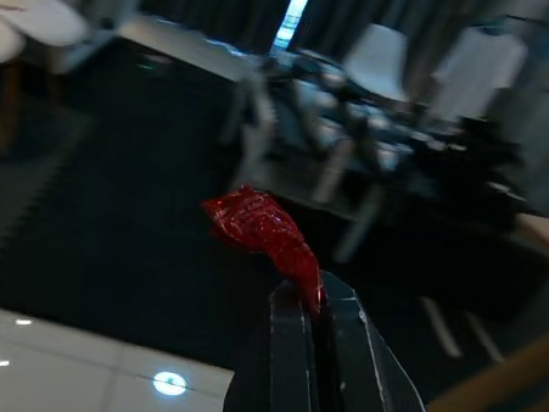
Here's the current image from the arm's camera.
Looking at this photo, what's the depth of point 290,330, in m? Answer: 0.082 m
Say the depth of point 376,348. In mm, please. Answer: 80 mm
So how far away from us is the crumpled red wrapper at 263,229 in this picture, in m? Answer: 0.100 m
